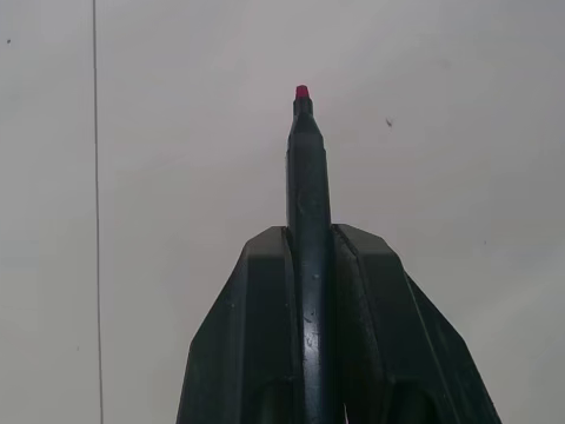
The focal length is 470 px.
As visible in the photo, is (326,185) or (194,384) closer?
(194,384)

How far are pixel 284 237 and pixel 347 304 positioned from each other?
0.021m

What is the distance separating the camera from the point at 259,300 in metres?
0.067

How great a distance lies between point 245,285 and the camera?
2.76 inches

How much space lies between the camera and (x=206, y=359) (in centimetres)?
6.4

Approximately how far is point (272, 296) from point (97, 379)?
21.4cm

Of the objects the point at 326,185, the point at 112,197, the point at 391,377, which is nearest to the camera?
the point at 391,377

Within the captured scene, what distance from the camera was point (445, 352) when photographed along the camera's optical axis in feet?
0.212

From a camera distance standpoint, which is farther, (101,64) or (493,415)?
(101,64)

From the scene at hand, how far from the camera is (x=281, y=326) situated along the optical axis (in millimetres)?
64

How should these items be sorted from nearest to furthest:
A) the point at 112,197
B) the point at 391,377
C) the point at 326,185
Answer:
the point at 391,377 → the point at 326,185 → the point at 112,197

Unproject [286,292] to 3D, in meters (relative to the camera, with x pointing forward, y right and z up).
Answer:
(0.069, 0.001, -0.012)

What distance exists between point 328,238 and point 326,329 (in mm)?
18

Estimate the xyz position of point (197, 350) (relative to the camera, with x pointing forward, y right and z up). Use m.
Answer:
(0.066, -0.012, -0.020)

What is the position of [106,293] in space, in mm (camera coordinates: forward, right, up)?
(252, -97, -45)

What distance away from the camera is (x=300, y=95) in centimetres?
11.8

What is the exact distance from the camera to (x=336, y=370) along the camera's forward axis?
0.075 m

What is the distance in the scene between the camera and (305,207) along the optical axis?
0.092 metres

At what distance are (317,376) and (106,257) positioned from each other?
0.211 metres

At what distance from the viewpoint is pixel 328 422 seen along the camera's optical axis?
2.83 inches

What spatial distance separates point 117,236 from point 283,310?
21.4 centimetres

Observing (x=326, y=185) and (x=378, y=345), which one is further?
(x=326, y=185)
